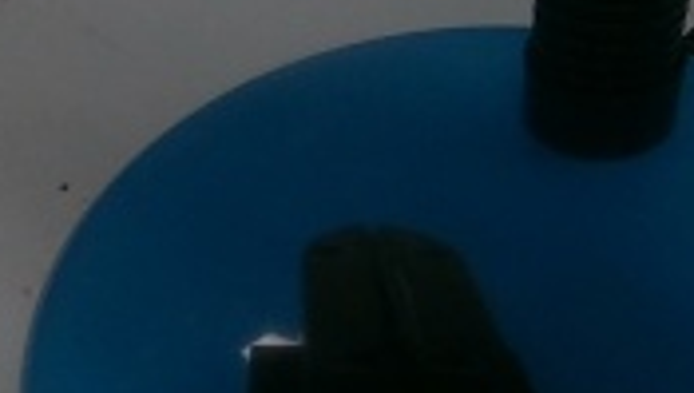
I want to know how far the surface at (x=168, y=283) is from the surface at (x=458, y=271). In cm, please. Approximately 5.0 cm
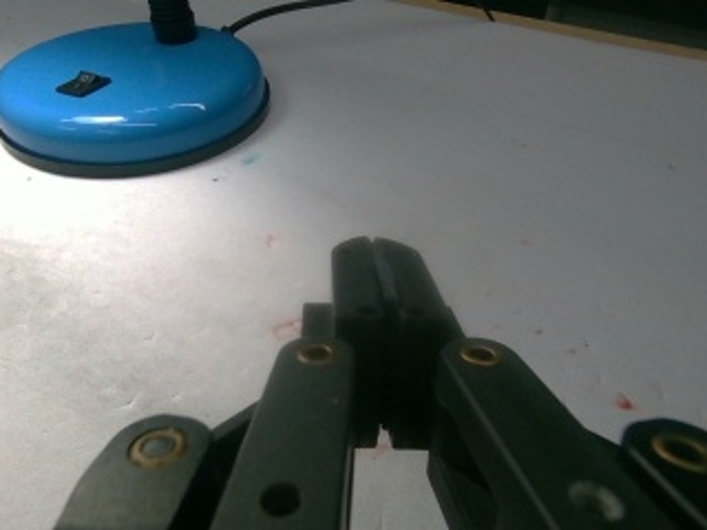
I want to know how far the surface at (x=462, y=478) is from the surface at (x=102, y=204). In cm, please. Approximately 18.8 cm
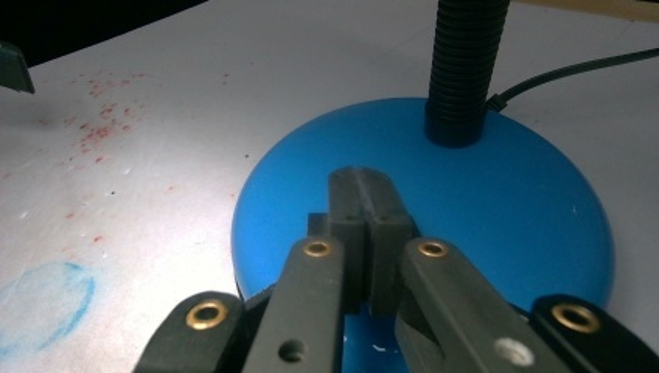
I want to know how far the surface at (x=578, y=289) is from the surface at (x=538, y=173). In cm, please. Approximately 4.6 cm
